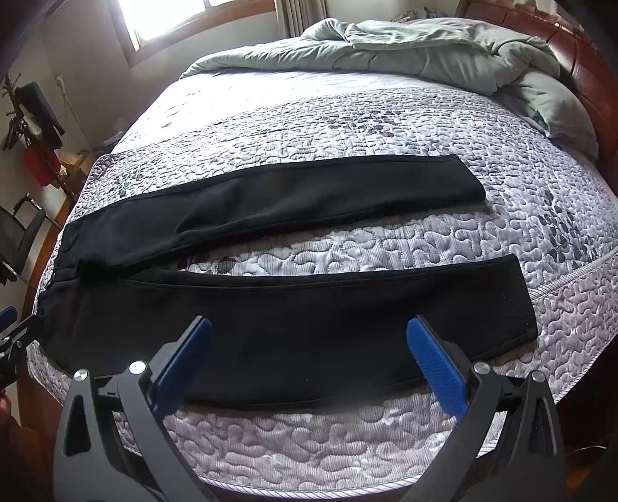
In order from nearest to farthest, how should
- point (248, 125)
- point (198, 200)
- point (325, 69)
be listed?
point (198, 200), point (248, 125), point (325, 69)

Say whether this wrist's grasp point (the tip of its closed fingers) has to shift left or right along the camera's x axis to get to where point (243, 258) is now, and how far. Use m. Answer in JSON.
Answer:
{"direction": "left", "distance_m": 0.085}

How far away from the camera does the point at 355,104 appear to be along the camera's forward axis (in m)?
0.507

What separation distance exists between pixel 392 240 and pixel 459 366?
0.714 ft

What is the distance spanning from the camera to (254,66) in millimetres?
856

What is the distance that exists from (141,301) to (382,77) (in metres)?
0.898

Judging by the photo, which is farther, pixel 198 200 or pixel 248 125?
pixel 248 125

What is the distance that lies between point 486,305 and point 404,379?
125 millimetres

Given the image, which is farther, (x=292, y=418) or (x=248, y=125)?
(x=248, y=125)

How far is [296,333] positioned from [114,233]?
0.400m

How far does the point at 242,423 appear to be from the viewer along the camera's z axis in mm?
187

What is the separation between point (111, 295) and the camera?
0.270 m

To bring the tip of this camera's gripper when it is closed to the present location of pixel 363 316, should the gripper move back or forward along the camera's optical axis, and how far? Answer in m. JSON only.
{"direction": "forward", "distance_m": 0.099}

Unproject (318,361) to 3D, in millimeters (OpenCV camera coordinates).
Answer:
(8, 104, 212)

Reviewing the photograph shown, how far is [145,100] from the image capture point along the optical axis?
4.751ft

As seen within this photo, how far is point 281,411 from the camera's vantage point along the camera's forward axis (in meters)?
0.193

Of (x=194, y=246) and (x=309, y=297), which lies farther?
(x=194, y=246)

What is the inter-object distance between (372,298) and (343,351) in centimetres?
6.2

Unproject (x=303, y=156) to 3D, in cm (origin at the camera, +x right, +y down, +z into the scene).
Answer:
(-1.3, -16.5, 38.1)

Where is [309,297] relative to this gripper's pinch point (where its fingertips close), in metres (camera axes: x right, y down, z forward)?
(-0.003, 0.009, 0.117)

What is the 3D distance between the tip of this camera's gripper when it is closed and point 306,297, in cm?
11.8

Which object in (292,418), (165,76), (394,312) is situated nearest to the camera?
(292,418)

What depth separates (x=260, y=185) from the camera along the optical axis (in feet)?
1.123

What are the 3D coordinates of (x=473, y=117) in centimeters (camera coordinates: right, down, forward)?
(40.7, -34.1, 41.6)

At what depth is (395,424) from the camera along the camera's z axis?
172 millimetres

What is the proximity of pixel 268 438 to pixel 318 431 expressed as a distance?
5.1 cm

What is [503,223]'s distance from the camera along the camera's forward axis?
0.838 feet
